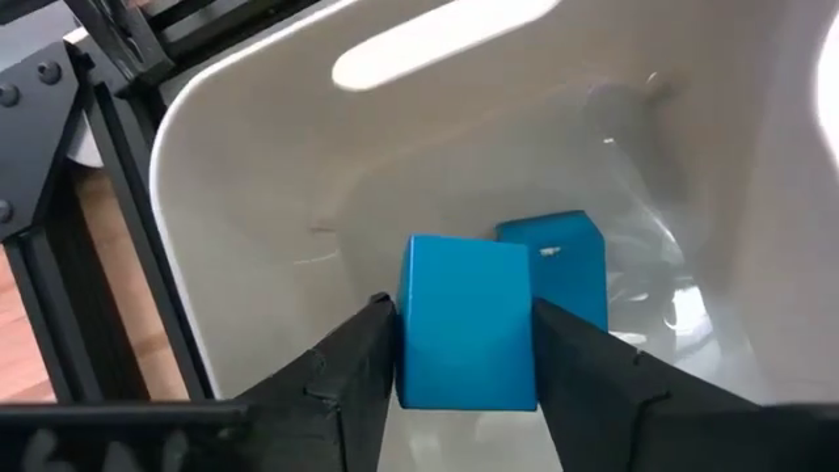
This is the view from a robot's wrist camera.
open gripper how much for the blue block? The blue block: about 3.0 centimeters.
